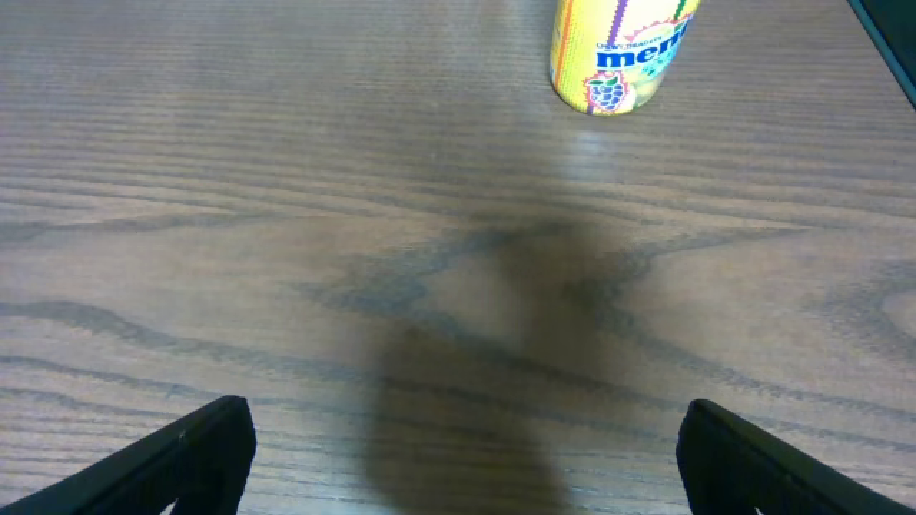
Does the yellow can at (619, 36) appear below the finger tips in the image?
No

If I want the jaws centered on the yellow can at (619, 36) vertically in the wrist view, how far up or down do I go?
Up 70mm

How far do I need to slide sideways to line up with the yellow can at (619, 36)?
Right 64mm

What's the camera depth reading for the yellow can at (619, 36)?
186mm

